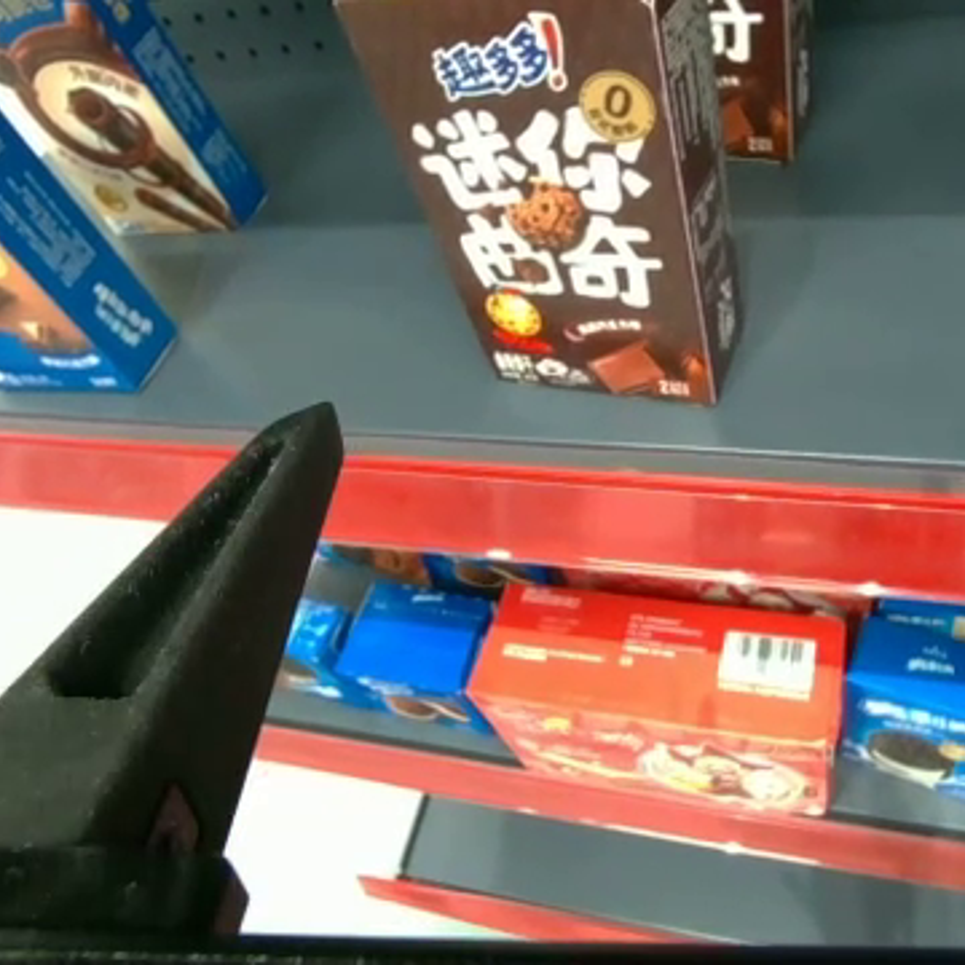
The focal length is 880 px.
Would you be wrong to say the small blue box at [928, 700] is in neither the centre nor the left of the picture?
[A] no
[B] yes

[A]

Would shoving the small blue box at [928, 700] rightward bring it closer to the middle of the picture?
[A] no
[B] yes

[A]

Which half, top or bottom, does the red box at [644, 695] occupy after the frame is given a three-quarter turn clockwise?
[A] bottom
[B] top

[B]

